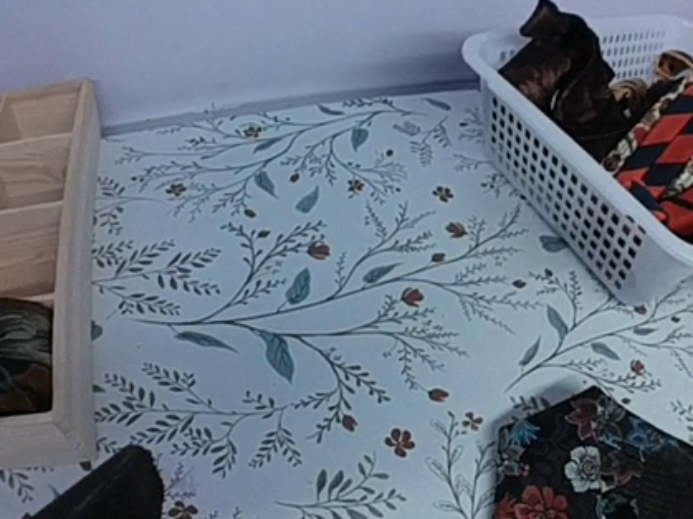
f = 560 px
<question>which one closer to camera, the surface at 401,483 or the surface at 191,296? Answer in a sentence.</question>
<answer>The surface at 401,483 is closest.</answer>
<question>which one closer to camera, the surface at 57,209 or the surface at 556,473? Answer in a sentence.</question>
<answer>The surface at 556,473 is closest.</answer>
<question>which one closer to camera, the surface at 30,119 or the surface at 45,207? Answer in a sentence.</question>
<answer>The surface at 45,207 is closest.</answer>
<question>Between the surface at 191,296 and the surface at 57,209, what's the distance? Tell me briefly.</question>
<answer>About 10.7 cm apart.</answer>
<question>Taking depth into account, what's the distance between the surface at 45,207 and the surface at 556,473? Answer in a sentence.</question>
<answer>The distance is about 34.5 cm.</answer>
<question>Tell me the distance from the viewpoint to the surface at 470,314. Tell me briefly.</question>
<answer>Close to 37.3 cm.</answer>
<question>What is the true 3D distance from the surface at 30,119 to the surface at 401,483? Tell me briefly.</question>
<answer>Looks like 41.3 cm.</answer>
